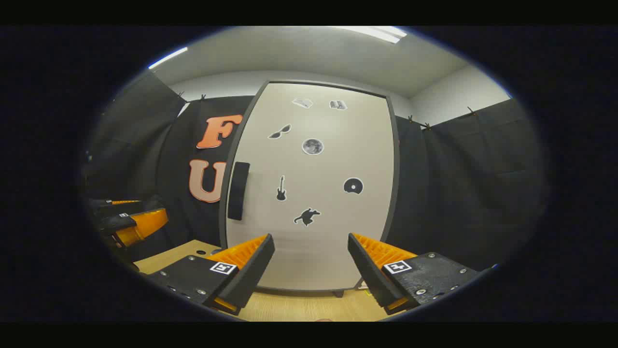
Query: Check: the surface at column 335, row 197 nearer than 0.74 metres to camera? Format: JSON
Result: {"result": true}
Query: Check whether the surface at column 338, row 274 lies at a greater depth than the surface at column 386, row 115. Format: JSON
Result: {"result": false}
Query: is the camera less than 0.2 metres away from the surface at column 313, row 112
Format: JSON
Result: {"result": false}
